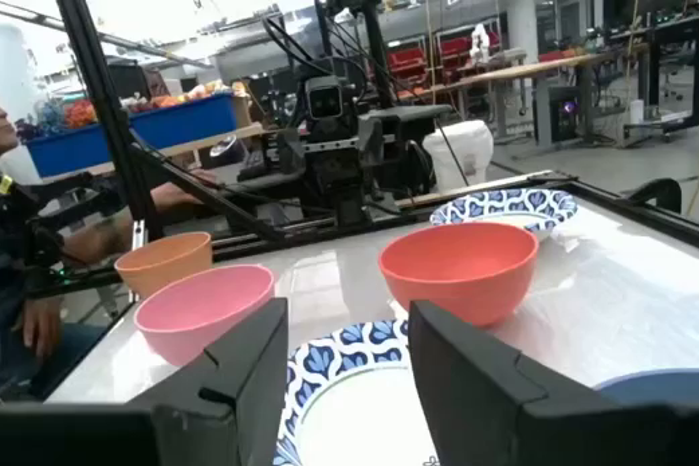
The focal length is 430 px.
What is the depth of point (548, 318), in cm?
40.4
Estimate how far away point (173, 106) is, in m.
1.930
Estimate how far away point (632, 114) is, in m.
3.314
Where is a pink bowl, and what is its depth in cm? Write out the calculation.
Location: (195, 309)
Edges: (149, 345), (253, 264)
Apparent size = √((253 - 149)² + (345 - 264)²) = 132 px
Actual size ≈ 14.9 cm
Distance = focal length · actual size / apparent size = 430 · 14.9 / 132 = 48.5 cm
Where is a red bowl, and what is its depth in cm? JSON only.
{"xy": [459, 266], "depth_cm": 50.2}
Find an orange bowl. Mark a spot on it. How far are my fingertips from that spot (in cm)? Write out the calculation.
Where the fingertips would meet: pixel (347, 315), depth ≈ 10.9 cm
Orange bowl: pixel (176, 266), depth ≈ 54.6 cm
Ahead = object depth - fingertip depth = 54.6 - 10.9 = 43.7 cm
Right of the fingertips ≈ -17.4 cm
Down from the fingertips ≈ 1.2 cm
Total distance = √(ahead² + right² + down²) = √(43.7² + (-17.4)² + 1.2²) = 47.1 cm
